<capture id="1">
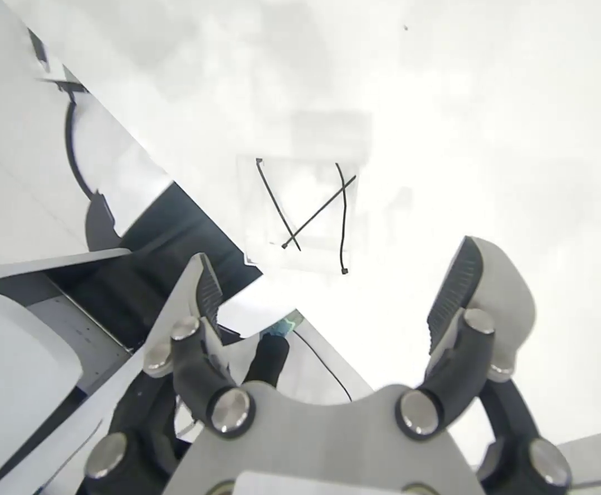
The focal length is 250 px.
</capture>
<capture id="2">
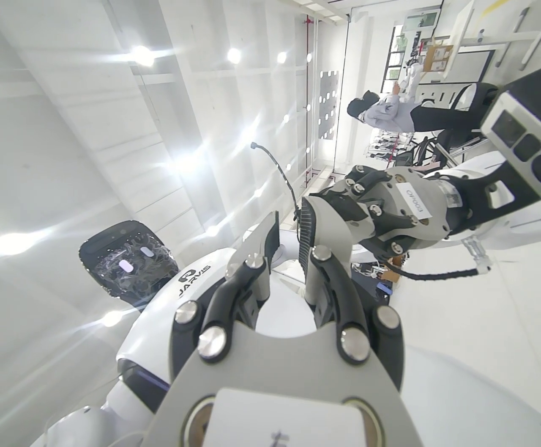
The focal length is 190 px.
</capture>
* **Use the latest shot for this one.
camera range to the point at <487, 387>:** 0.256 m
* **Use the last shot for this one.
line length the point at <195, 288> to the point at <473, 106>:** 2.868 m
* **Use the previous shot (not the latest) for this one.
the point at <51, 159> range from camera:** 1.164 m
